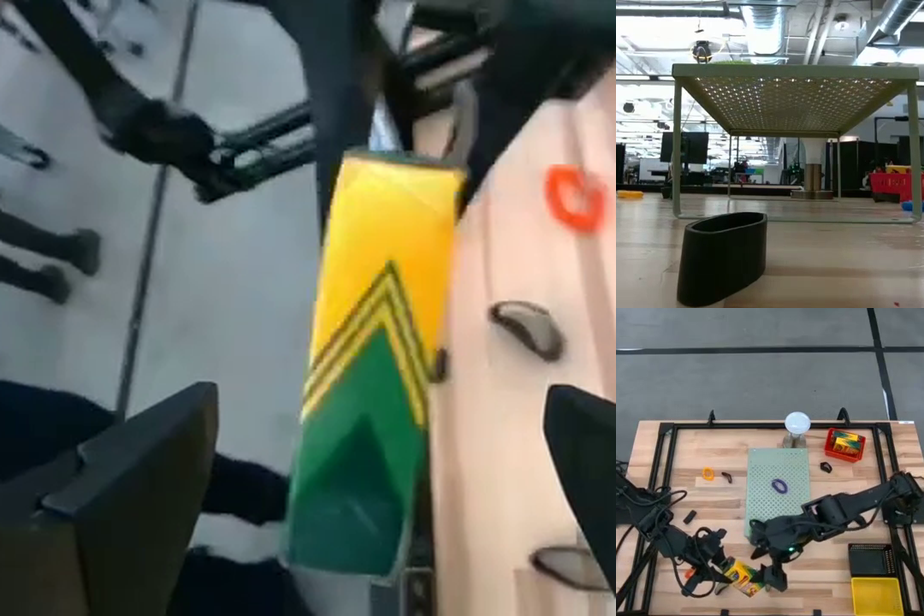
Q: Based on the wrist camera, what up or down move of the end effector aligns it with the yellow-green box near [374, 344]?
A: Roughly 6mm up.
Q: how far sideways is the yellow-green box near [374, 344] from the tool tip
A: Approximately 1mm to the left.
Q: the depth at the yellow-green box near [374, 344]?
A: It's about 120mm away.
